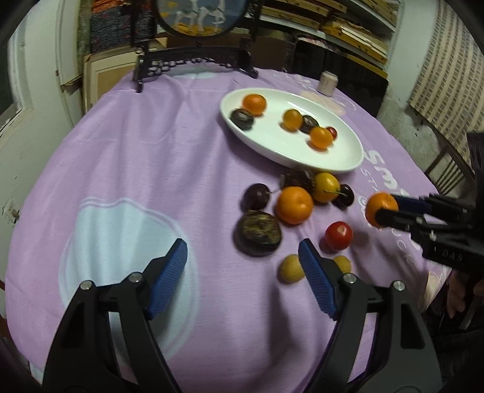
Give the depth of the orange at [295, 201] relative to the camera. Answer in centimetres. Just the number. 17.4
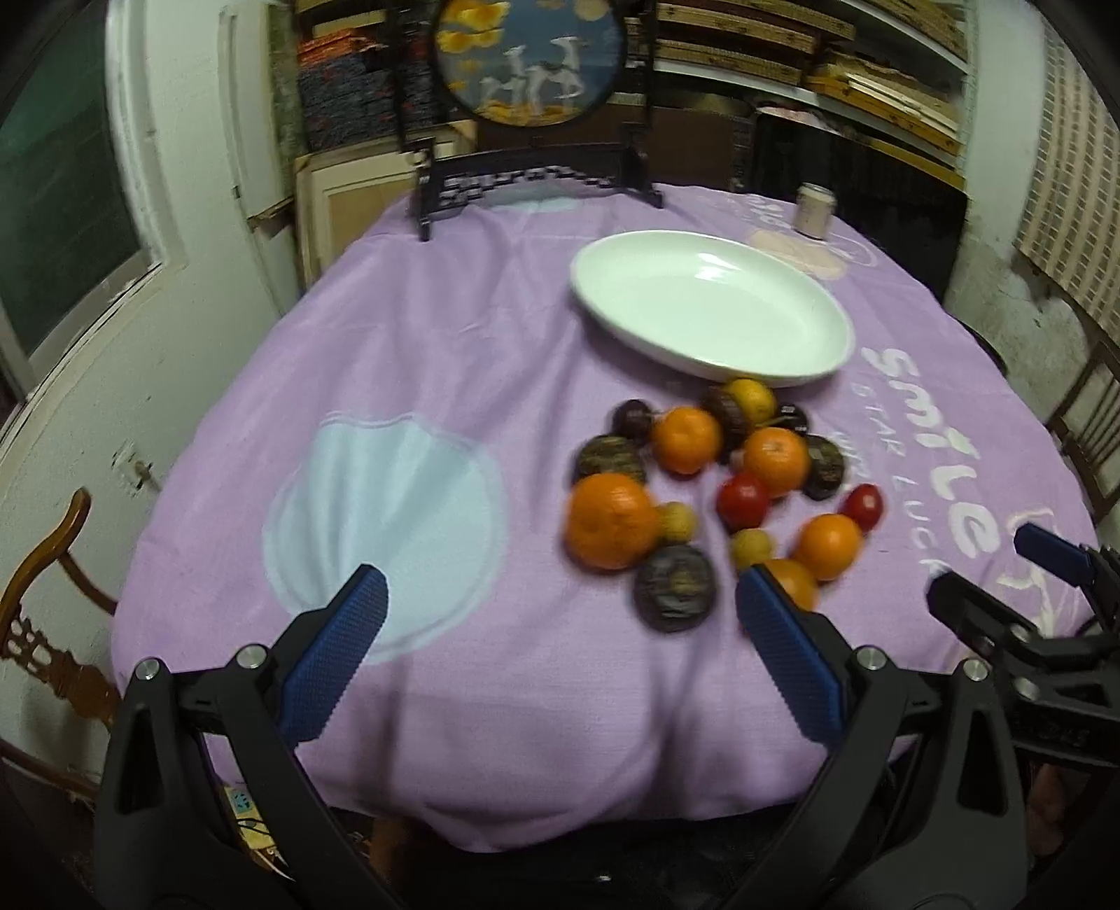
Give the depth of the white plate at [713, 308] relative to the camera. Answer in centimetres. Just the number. 36.6
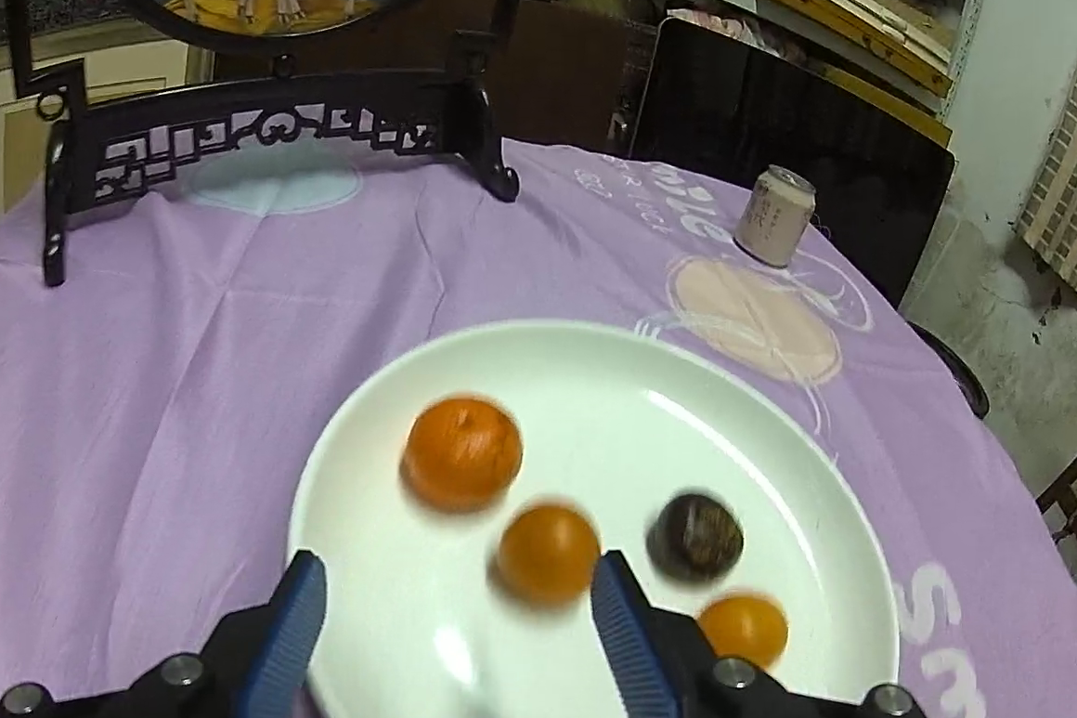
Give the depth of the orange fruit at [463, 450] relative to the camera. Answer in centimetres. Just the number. 21.1
